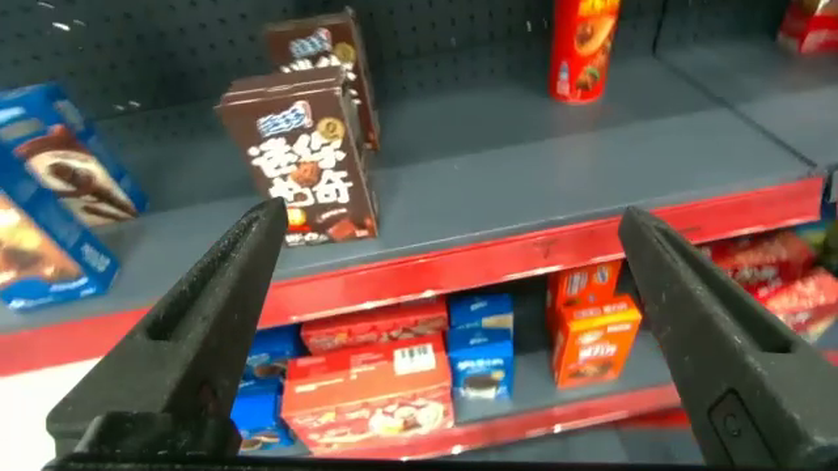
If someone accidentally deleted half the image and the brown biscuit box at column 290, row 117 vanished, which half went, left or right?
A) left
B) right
A)
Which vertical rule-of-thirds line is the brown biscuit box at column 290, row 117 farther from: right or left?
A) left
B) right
B)
